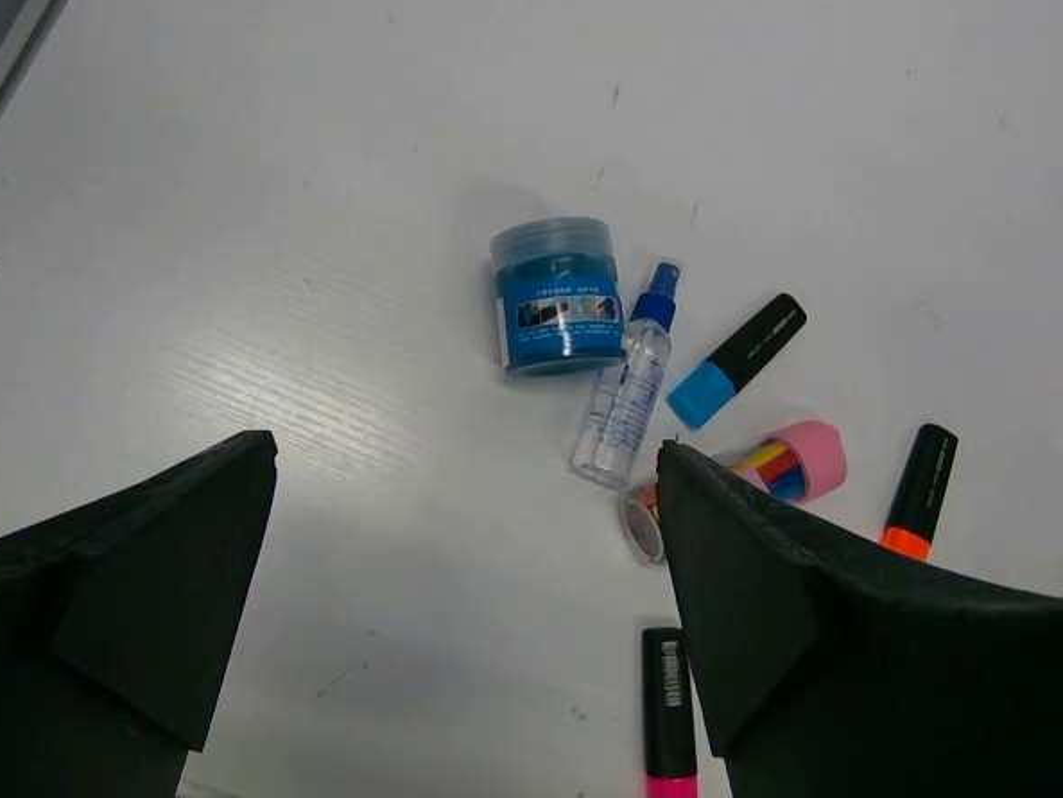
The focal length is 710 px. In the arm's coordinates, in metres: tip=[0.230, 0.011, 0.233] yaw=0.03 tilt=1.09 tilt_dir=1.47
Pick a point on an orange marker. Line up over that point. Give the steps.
Orange marker: at (916, 503)
Where the gripper would land: (378, 487)
Offset right in the picture ≈ 0.315 m
Offset up in the picture ≈ -0.006 m
Picture right, in the arm's axes = (cos(yaw), sin(yaw)) = (cos(0.03), sin(0.03)) = (1.000, 0.030)
Picture up, in the arm's axes = (-sin(yaw), cos(yaw)) = (-0.030, 1.000)
Move = offset right × picture right + offset up × picture up = 0.315 × (1.000, 0.030) + (-0.006) × (-0.030, 1.000) = (0.315, 0.003) m
Target = tip + move = (0.230, 0.011) + (0.315, 0.003) = (0.545, 0.014) m
Distance to move = √(0.315² + 0.003²) = 0.315 m
Lined up before moving (within 0.02 m)? 0.315 ≥ 0.02, so no
